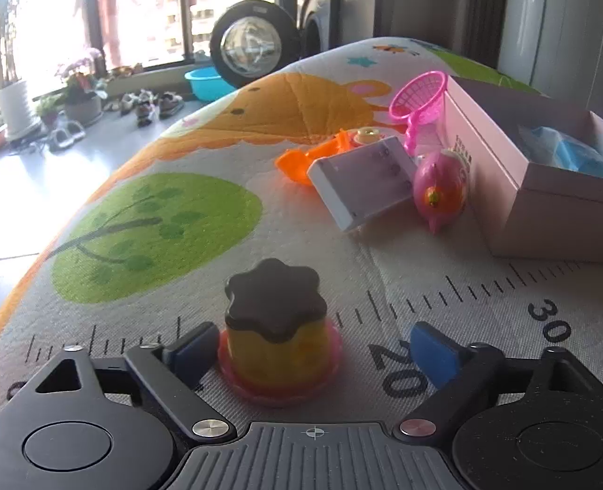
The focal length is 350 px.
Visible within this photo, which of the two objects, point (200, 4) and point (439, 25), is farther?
point (200, 4)

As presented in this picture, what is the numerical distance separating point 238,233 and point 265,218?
0.022 meters

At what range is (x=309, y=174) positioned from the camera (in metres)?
0.220

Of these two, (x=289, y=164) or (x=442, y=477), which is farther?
(x=289, y=164)

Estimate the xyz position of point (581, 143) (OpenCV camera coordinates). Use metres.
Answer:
(0.267, -0.097, 0.247)

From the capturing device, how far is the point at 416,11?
689 mm

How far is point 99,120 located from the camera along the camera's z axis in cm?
192.0

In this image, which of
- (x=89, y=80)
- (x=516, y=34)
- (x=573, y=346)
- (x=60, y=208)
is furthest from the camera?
(x=89, y=80)

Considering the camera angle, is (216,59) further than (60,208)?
Yes

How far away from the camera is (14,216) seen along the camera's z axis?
1174 millimetres

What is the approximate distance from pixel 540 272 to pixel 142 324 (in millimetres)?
240

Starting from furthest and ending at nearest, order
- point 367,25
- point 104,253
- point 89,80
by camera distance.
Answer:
point 89,80 > point 367,25 > point 104,253

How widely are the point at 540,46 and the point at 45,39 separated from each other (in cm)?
287.4

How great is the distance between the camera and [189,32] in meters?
2.022

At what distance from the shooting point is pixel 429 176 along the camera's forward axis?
19.8 cm

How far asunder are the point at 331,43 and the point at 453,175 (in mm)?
1054

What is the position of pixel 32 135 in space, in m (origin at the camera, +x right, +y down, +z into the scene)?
(-1.842, -0.737, 1.787)

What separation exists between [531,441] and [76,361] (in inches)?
4.40

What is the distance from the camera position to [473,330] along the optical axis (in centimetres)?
16.2

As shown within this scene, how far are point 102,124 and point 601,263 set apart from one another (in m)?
2.351

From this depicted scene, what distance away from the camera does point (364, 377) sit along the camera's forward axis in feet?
0.475

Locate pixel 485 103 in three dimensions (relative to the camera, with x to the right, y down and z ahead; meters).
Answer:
(0.186, -0.144, 0.300)

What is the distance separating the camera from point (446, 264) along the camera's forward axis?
19.9cm
